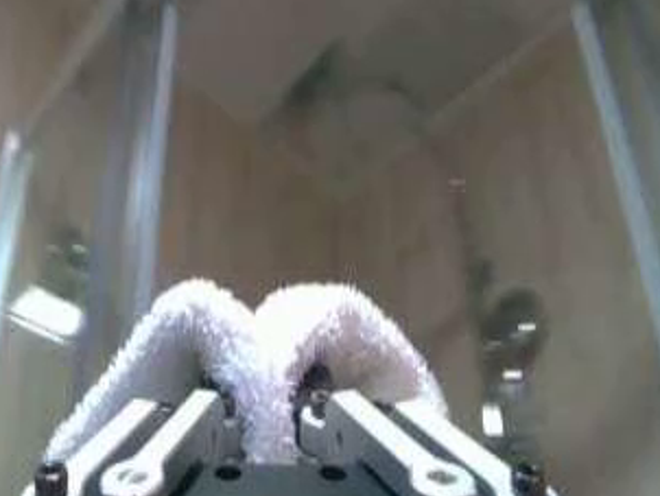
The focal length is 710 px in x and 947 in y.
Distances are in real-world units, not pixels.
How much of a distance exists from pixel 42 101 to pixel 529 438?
2.918 feet

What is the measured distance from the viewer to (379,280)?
1.58m

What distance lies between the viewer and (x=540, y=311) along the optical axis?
126.9 centimetres

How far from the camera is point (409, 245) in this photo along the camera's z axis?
1.54m

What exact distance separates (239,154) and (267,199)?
0.10 metres

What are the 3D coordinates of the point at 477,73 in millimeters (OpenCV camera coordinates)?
(315, -289, 1592)

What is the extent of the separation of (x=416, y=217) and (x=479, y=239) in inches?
7.14

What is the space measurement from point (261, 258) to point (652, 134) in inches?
35.65

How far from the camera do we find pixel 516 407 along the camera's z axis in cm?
123.9

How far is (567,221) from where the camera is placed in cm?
128.8

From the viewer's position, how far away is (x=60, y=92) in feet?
3.56

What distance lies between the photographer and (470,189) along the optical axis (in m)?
1.47

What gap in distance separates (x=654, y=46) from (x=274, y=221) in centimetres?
91.5

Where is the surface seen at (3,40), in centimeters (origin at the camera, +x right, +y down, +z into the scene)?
(-61.5, -29.1, 124.8)

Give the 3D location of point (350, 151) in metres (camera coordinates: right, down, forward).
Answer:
(0.042, -0.165, 1.623)

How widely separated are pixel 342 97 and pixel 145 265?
84.3 cm

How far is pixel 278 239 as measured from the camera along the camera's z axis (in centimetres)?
158.0

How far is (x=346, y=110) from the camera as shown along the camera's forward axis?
154.9cm
